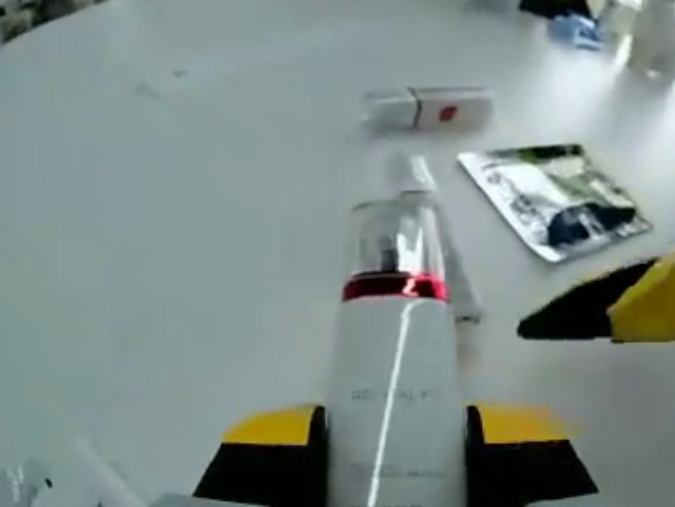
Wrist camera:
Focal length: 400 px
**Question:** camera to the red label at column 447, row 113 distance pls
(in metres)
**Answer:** 0.314 metres

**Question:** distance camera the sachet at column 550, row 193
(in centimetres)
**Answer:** 27.0 centimetres

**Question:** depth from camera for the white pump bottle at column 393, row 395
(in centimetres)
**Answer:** 9.6 centimetres

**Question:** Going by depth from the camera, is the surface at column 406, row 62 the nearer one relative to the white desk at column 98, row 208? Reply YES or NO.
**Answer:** NO

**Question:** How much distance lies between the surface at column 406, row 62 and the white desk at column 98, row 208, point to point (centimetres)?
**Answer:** 36.4 centimetres

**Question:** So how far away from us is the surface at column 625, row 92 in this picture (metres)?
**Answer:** 0.516 metres

